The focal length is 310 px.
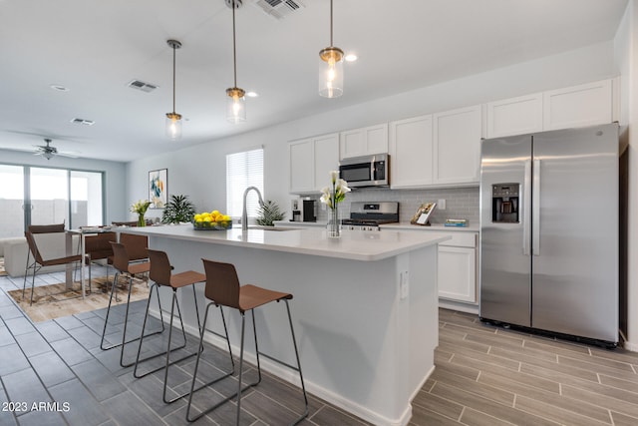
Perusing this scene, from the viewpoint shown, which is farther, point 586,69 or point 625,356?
point 586,69

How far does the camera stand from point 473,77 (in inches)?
144

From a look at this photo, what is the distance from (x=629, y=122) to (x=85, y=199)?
38.4 feet

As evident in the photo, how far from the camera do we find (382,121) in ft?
14.4

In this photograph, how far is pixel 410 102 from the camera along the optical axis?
4137mm

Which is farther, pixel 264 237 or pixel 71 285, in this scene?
pixel 71 285

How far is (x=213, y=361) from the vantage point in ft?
7.60

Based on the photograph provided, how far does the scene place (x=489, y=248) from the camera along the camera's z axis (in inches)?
118

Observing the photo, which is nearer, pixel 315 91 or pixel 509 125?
pixel 509 125

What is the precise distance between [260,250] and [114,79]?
312 cm

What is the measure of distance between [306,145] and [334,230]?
10.1 ft

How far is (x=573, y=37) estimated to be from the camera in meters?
2.86

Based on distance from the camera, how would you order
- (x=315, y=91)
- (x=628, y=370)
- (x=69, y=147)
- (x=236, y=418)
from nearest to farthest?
(x=236, y=418), (x=628, y=370), (x=315, y=91), (x=69, y=147)

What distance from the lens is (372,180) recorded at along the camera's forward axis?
404 cm

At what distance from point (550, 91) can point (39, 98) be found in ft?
20.6

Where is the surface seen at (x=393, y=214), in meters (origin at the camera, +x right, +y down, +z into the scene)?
(1.03, 0.03, 4.27)

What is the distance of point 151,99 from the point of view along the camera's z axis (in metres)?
4.38

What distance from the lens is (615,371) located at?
7.05 ft

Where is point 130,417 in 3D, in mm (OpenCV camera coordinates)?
(-1038, 1122, 1689)

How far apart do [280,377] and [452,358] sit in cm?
129

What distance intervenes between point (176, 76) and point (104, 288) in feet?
10.6

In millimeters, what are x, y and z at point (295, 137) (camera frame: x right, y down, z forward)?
(-413, -1336, 5426)

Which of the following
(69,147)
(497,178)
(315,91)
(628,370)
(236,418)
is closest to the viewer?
(236,418)
